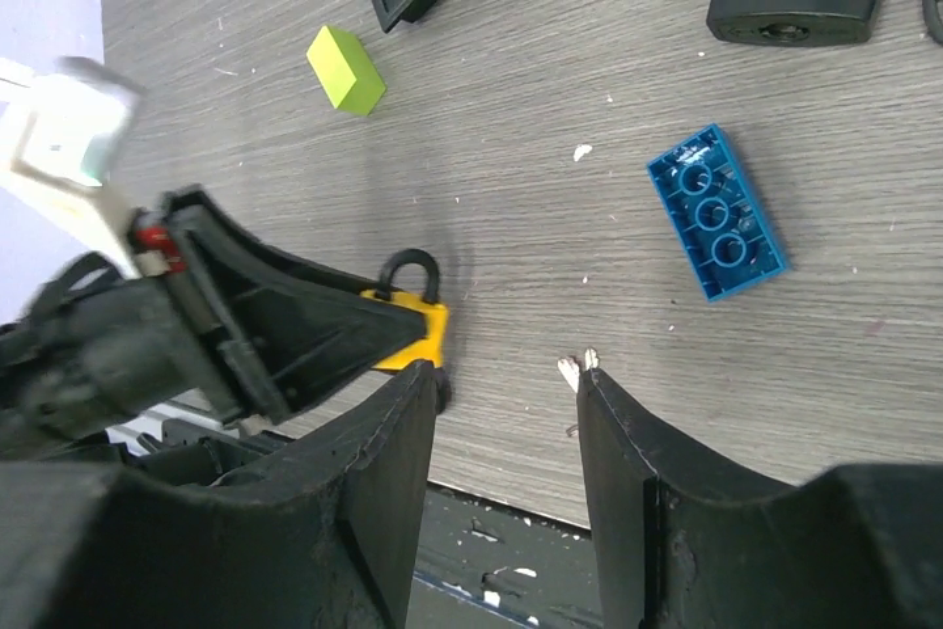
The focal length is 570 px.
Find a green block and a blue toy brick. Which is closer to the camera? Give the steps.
Green block: pixel (343, 70), depth ≈ 34.1 cm
Blue toy brick: pixel (718, 210), depth ≈ 23.4 cm
Depths: 23.4 < 34.1
Closer: blue toy brick
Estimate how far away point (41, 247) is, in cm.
62.9
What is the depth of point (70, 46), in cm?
64.3
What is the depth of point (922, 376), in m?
0.204
